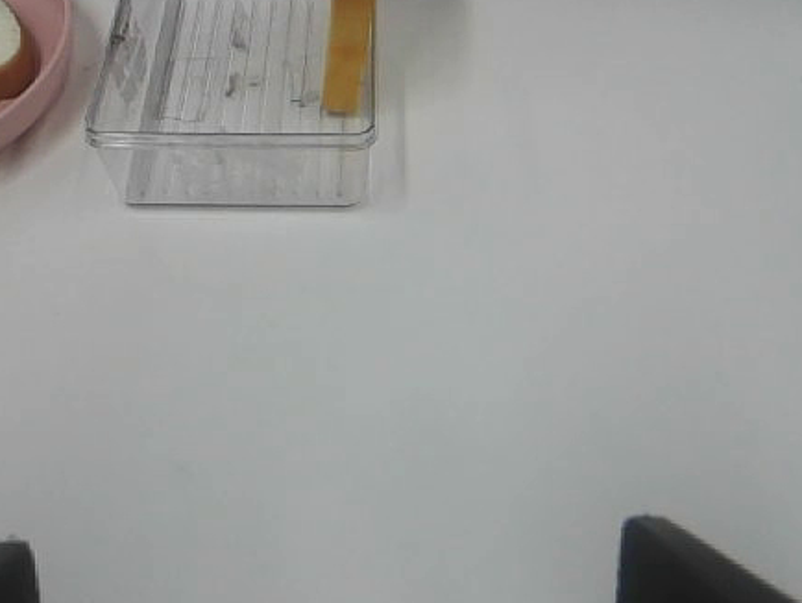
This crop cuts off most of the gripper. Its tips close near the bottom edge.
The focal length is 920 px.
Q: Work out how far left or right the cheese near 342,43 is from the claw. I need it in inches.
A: Right by 0.8 in.
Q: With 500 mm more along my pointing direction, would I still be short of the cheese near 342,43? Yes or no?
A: No.
